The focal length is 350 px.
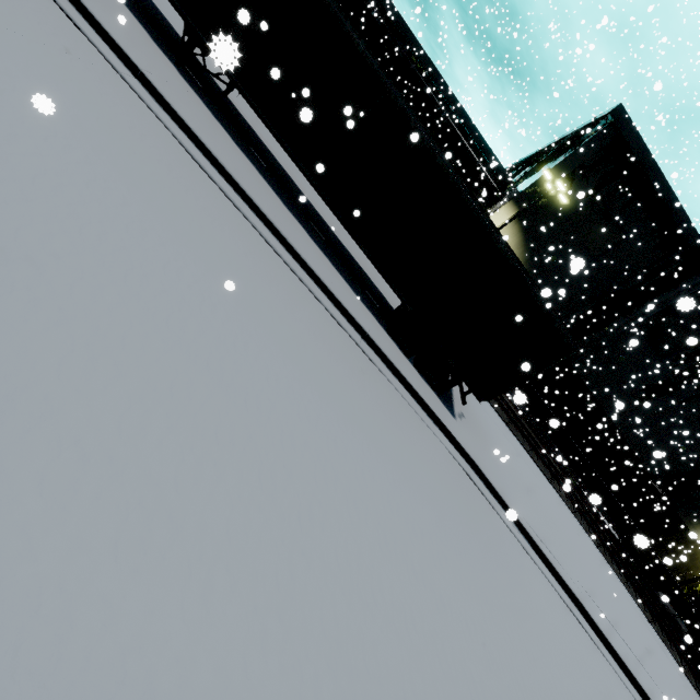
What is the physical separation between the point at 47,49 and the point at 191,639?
7.83 metres

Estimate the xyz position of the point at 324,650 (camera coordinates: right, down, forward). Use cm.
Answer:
(-23, 270, 314)

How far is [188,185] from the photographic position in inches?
245

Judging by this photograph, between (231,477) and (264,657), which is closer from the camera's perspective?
(264,657)

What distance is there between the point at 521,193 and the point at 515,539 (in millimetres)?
23901

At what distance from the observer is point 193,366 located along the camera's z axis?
384 cm

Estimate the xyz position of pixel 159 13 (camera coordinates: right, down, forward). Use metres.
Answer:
(-5.69, -10.02, 10.43)

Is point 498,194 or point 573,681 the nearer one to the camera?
point 573,681

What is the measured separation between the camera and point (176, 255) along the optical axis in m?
4.77

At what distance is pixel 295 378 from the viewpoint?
17.4 feet

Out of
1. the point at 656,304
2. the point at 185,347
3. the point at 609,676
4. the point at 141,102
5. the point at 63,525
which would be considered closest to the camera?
the point at 63,525

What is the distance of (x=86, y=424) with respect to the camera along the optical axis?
2676mm

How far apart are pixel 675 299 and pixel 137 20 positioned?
3202 centimetres

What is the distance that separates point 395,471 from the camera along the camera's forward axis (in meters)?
6.06

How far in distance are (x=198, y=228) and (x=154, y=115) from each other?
3140 millimetres

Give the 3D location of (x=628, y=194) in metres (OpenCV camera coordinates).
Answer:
(19.14, -10.72, 24.06)

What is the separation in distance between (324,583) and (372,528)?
124 cm

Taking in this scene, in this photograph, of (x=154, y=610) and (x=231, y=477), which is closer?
(x=154, y=610)

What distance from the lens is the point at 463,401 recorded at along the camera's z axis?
10203 millimetres

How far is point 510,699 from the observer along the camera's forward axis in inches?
192

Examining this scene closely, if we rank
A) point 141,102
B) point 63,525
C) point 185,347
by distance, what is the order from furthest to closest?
point 141,102 > point 185,347 > point 63,525

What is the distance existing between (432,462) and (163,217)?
678 cm

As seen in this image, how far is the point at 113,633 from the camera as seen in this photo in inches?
83.5
